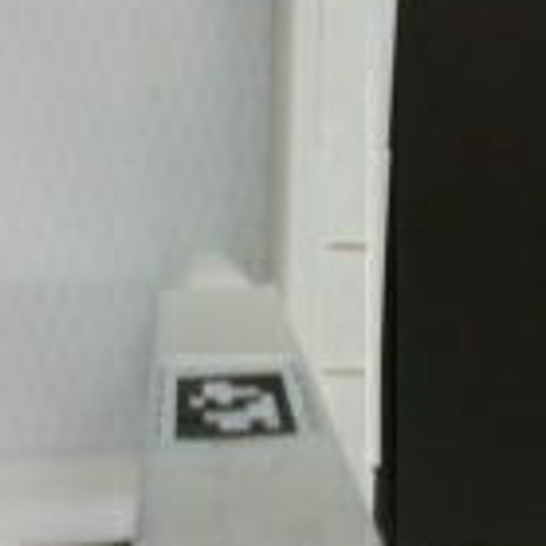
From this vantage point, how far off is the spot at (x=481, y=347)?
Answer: Around 8.6in
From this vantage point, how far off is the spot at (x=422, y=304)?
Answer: Around 8.4in
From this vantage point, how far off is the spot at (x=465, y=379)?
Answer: Around 8.6in
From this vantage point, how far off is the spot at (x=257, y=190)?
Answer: Around 7.7in
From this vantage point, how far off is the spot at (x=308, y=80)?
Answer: Around 6.7in
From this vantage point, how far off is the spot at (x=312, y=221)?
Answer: Around 6.8in
